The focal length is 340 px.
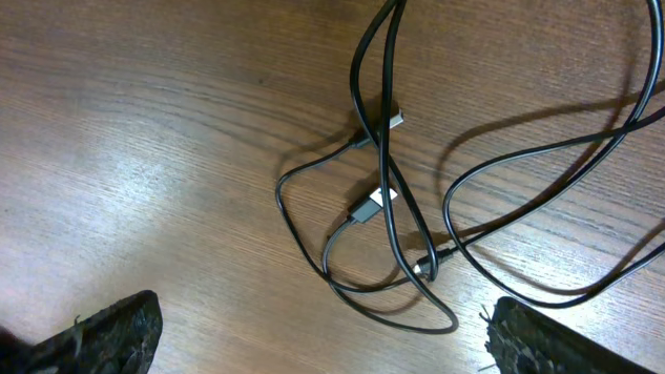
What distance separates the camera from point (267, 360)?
0.294 m

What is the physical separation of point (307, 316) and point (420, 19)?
0.216 meters

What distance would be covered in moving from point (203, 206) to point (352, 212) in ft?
0.362

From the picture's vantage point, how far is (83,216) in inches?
10.93

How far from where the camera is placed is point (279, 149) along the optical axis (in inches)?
8.42

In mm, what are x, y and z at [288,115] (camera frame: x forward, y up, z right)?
(204, 43, -26)

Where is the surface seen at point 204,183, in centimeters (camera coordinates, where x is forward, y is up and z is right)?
(23.7, 0.3, -8.9)

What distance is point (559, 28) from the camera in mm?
158

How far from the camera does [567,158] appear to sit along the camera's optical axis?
7.02 inches

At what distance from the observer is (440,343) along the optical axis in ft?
0.801

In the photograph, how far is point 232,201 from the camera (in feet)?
0.778

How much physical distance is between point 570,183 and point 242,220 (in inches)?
7.95

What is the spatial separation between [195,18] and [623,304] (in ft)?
0.989

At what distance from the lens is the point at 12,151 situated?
26.7cm

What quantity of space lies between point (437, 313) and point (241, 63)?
0.206 metres

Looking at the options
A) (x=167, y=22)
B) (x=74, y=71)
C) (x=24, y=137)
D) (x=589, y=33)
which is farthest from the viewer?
(x=24, y=137)

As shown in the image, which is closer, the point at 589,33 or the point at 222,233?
the point at 589,33

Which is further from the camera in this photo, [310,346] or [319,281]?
[310,346]

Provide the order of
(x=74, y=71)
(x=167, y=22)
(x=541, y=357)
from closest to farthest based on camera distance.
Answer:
(x=541, y=357), (x=167, y=22), (x=74, y=71)

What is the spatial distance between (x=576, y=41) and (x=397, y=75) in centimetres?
8.3

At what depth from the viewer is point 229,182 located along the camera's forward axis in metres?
0.231

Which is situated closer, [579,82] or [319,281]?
[579,82]

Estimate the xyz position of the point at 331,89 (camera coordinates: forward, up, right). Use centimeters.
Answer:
(19.2, 5.5, -0.1)
